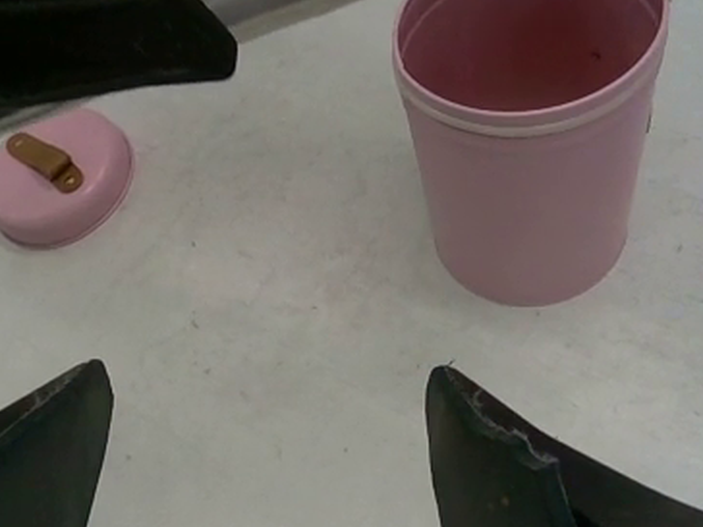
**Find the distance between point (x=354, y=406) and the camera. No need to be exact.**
0.41 m

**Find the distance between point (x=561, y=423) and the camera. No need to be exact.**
0.38 m

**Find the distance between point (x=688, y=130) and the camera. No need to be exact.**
0.45 m

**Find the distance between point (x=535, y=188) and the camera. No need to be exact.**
0.32 m

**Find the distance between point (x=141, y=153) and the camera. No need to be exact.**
0.53 m

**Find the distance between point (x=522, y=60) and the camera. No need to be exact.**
0.39 m

